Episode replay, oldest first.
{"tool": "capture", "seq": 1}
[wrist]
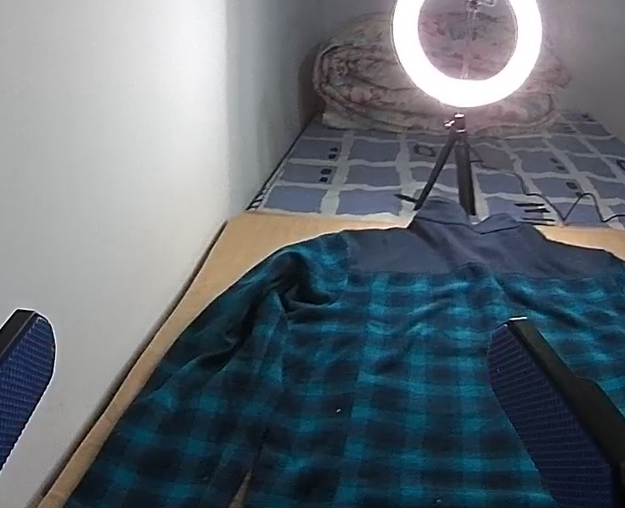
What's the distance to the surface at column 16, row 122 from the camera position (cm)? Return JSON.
{"estimate_cm": 33.3}

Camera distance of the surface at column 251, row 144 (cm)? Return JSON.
{"estimate_cm": 98.7}

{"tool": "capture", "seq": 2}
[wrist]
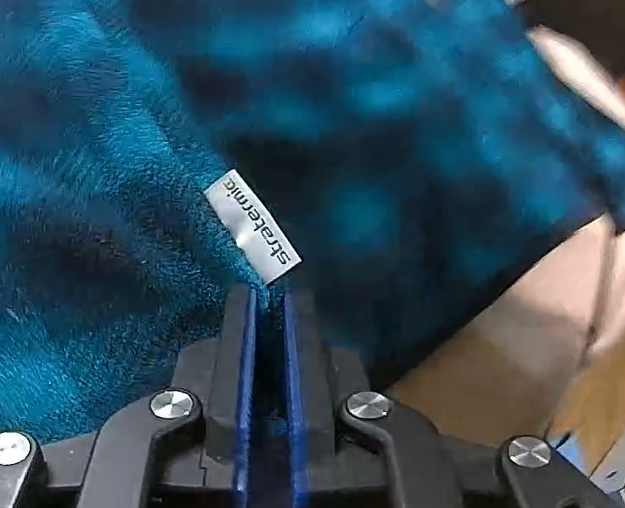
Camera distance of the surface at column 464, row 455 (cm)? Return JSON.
{"estimate_cm": 7.8}

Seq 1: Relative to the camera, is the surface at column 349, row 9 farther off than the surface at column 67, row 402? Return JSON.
{"estimate": true}

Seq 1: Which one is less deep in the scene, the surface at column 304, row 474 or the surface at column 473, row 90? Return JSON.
{"estimate": "surface at column 304, row 474"}

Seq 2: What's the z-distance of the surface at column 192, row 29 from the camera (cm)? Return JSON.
{"estimate_cm": 21.6}

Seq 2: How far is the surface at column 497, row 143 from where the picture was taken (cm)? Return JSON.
{"estimate_cm": 26.9}

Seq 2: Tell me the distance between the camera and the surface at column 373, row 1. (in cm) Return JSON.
{"estimate_cm": 28.3}

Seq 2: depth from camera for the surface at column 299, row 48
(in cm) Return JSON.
{"estimate_cm": 23.8}

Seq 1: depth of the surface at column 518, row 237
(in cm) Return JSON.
{"estimate_cm": 84.6}

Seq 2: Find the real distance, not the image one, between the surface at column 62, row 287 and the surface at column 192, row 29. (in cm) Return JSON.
{"estimate_cm": 14.4}

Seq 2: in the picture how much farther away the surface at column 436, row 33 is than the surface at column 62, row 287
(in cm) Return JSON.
{"estimate_cm": 19.2}

